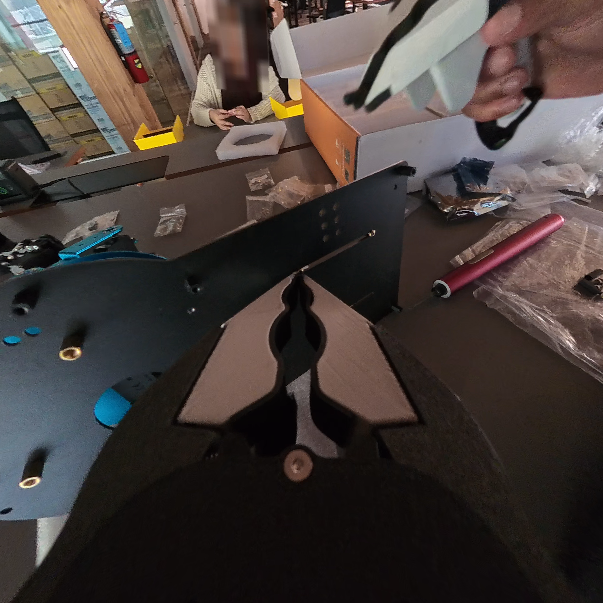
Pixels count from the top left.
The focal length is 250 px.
Q1. Next: the black plate near (98, 326) or point (318, 146), which is closer to the camera?
A1. the black plate near (98, 326)

Q2. Between point (421, 59) and point (44, 326), what's the distance? A rough figure will do. Spell it out.
A2. twenty-two centimetres

Q3. Is distance camera to point (462, 161) smaller than 60 centimetres? True or false?
A3. true

Q4. So how far is point (318, 146) from the black plate near (98, 326)? A rough figure will do. Spell it out.
A4. forty-five centimetres

Q5. I'm checking: point (44, 326) further than 20 centimetres from the camera? True or false?
A5. false

